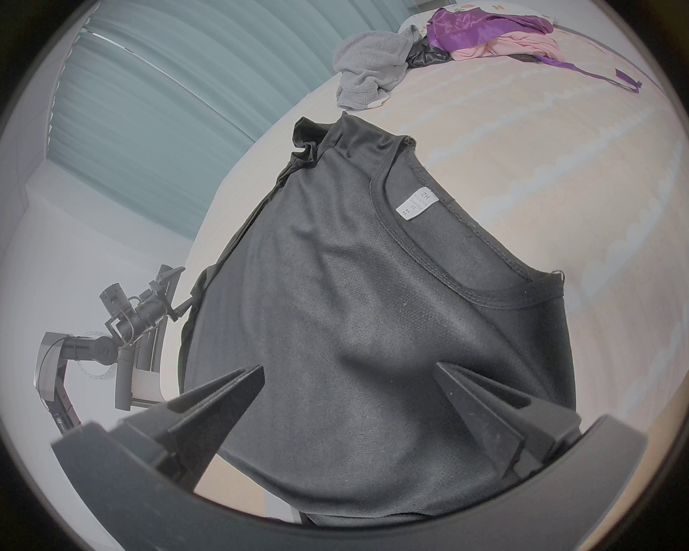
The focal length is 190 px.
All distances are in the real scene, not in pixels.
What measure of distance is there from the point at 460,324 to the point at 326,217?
15.7cm

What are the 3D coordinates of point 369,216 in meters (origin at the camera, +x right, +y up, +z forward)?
(0.022, 0.051, 0.154)

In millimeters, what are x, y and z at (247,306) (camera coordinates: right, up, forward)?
(-127, -41, 226)

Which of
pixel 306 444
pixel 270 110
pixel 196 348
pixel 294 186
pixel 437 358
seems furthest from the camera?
pixel 270 110

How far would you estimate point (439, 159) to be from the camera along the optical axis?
0.467 ft

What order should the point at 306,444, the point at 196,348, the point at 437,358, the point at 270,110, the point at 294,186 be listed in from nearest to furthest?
the point at 437,358, the point at 306,444, the point at 294,186, the point at 196,348, the point at 270,110

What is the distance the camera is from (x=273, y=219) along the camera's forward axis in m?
0.27

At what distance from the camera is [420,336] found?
0.10 m

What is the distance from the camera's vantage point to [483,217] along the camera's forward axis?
0.348 feet

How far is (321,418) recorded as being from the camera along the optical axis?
0.11m

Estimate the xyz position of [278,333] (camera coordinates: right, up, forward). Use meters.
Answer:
(-0.065, -0.057, 0.173)

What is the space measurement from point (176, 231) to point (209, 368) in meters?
2.62

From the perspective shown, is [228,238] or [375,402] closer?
[375,402]

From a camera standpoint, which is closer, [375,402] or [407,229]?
[375,402]

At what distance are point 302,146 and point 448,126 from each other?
226 mm

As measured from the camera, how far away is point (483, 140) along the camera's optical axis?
0.398 feet

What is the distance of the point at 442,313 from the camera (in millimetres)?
97

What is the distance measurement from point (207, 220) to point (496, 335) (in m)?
1.12

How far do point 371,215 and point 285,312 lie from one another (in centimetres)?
12.1

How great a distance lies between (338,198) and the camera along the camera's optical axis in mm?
191

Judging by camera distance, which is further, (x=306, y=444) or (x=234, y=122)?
(x=234, y=122)

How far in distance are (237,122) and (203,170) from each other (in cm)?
60.5

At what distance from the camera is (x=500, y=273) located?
8.8cm
